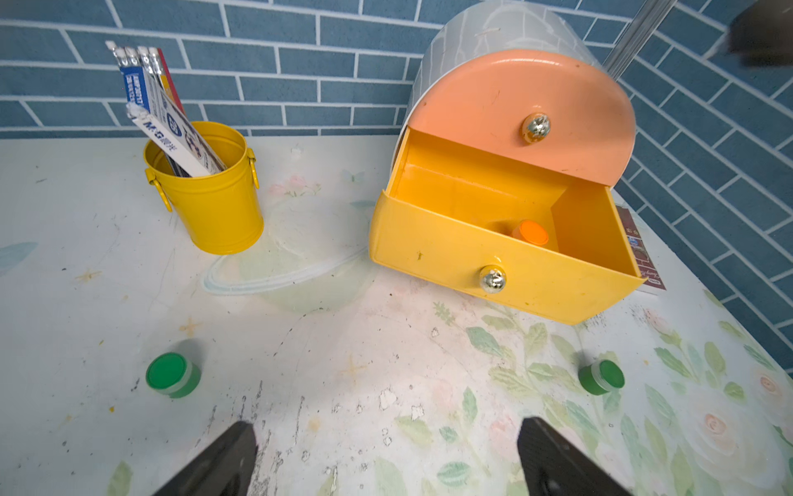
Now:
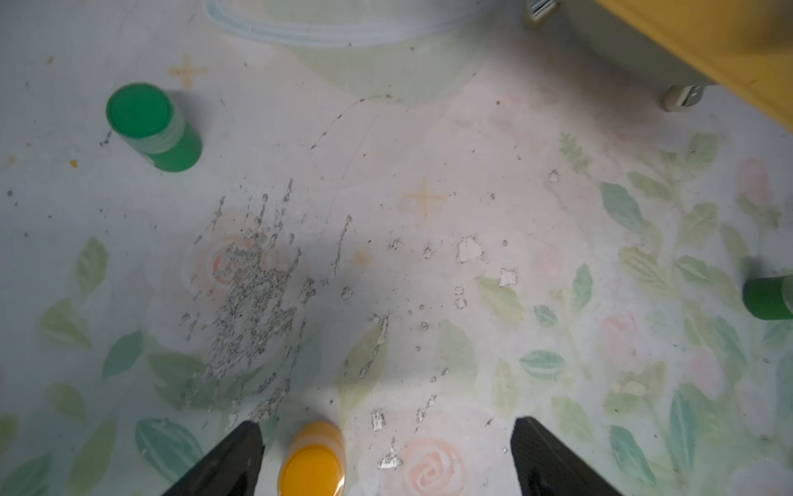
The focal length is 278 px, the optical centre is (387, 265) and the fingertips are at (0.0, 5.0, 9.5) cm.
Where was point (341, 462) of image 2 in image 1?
out of view
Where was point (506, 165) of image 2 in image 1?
[402, 332]
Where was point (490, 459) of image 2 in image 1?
out of view
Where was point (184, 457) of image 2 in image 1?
out of view
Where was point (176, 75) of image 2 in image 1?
[183, 330]
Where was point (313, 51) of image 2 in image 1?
[271, 293]
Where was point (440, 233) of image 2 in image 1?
[366, 392]
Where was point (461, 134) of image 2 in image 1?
[370, 320]
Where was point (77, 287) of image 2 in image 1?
out of view
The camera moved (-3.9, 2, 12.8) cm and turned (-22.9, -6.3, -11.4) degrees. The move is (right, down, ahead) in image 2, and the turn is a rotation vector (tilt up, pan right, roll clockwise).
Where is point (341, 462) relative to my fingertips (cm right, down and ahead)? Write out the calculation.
Same point in image 1: out of view, so can't triangulate
Estimated depth ≈ 14.3 cm
Right of the camera ≈ -2.4 cm
Down from the camera ≈ 9.5 cm
From the fingertips = (right, down, depth) − fingertips = (-2.4, 9.5, 14.3) − (0.0, 5.0, 9.5) = (-2.4, 4.5, 4.8) cm
If I closed now, would that point be between the fingertips? no
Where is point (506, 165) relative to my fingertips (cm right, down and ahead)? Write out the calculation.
Same point in image 1: (402, 332)
Lens distortion: small
Without the rotation = (402, 332) rotated by (22.9, 6.3, 11.4) degrees = (430, 225)
Parallax in x = 430 − 506 = -76 px
Pixels from centre = 430 − 387 = 43 px
Depth = (focal length × move right − pixels from centre × move ahead) / parallax = (278 × (-3.9) − 43 × 12.8) / (-76) = (-1084.2 − 550.4) / (-76) = -1634.6 / (-76) = 21.5 cm
Right of the camera ≈ 9.2 cm
Down from the camera ≈ -7.2 cm
From the fingertips = (right, down, depth) − fingertips = (9.2, -7.2, 21.5) − (0.0, 5.0, 9.5) = (9.2, -12.2, 12.0) cm
If I closed now, would that point be between the fingertips? no
